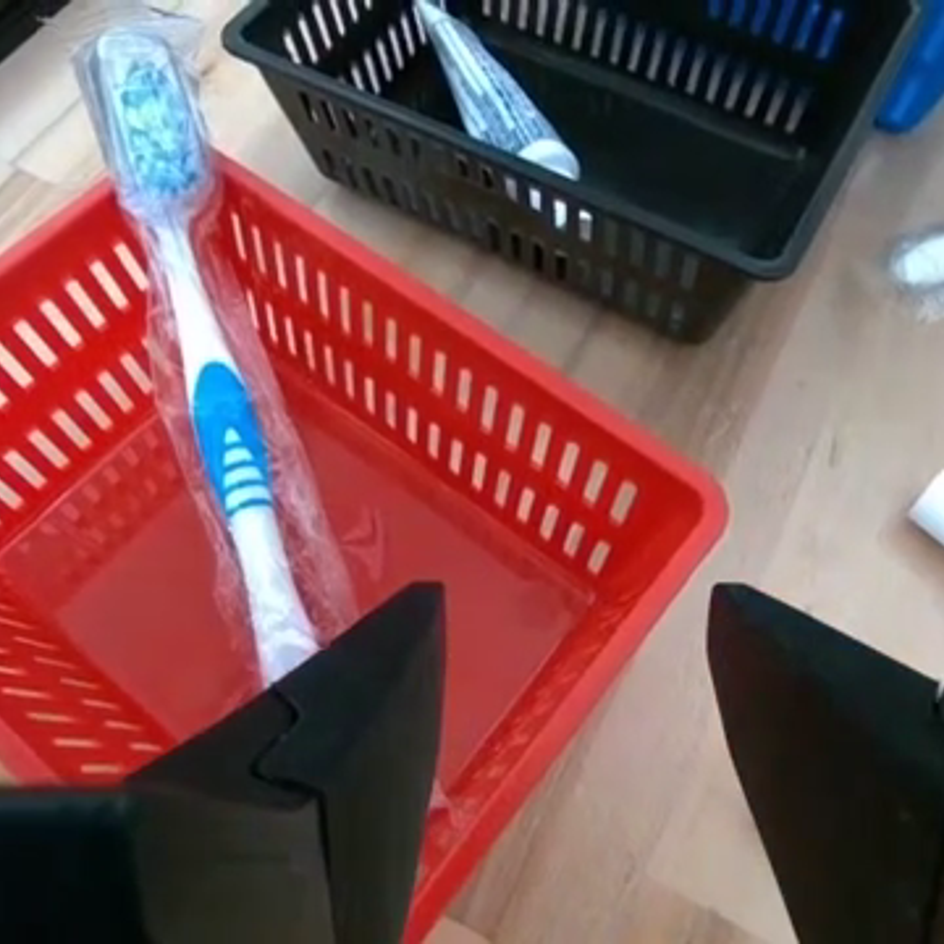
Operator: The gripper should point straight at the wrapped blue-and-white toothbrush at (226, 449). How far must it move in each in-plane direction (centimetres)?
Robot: Go 7 centimetres to the left and 0 centimetres up.
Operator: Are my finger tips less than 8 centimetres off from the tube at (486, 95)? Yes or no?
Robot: no
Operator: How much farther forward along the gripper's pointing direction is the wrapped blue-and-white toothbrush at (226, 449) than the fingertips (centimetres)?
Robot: The wrapped blue-and-white toothbrush at (226, 449) is 7 centimetres ahead.
